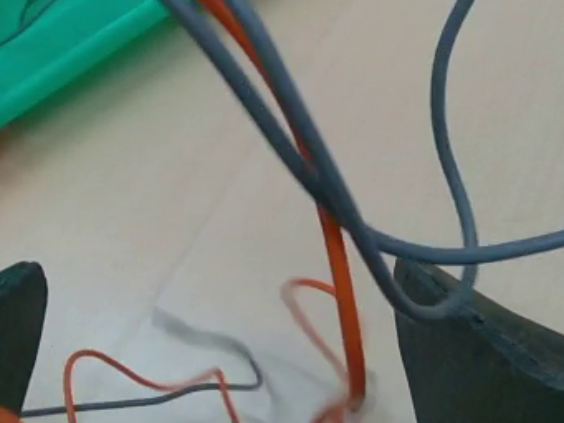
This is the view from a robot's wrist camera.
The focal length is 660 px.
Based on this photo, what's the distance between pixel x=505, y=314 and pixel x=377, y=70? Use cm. 20.7 centimetres.
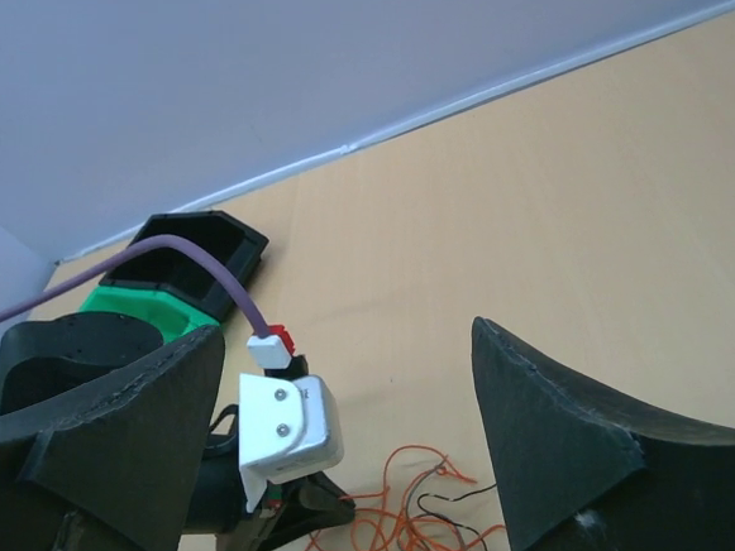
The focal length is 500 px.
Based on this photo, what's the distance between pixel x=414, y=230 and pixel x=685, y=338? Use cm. 27.7 centimetres.
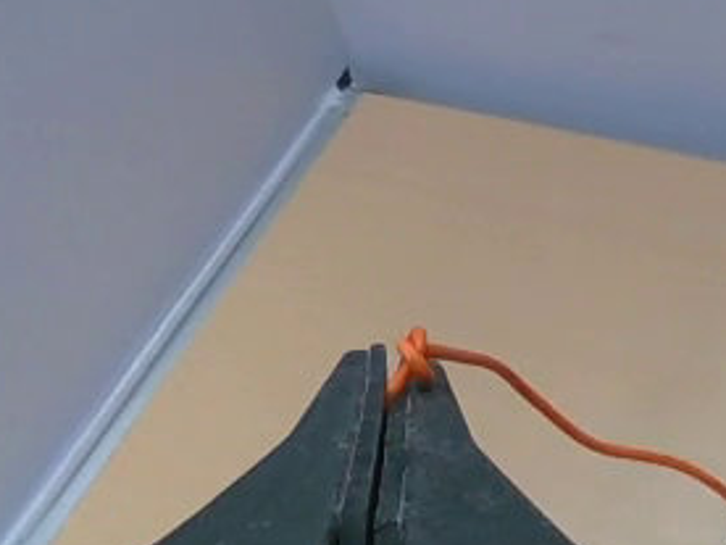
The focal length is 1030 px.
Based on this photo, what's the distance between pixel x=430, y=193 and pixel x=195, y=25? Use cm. 23.6 centimetres.
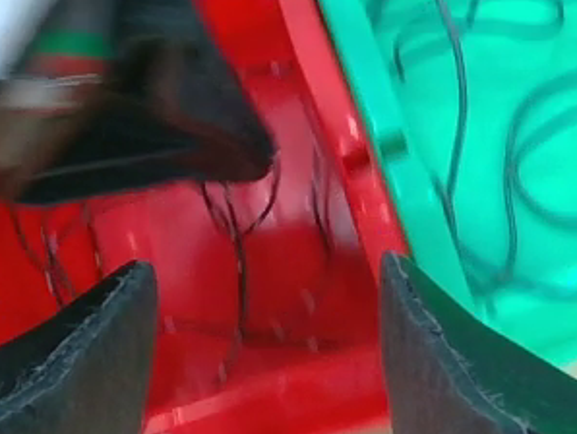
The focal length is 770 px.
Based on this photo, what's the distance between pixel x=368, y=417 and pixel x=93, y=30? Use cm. 13.8 centimetres.
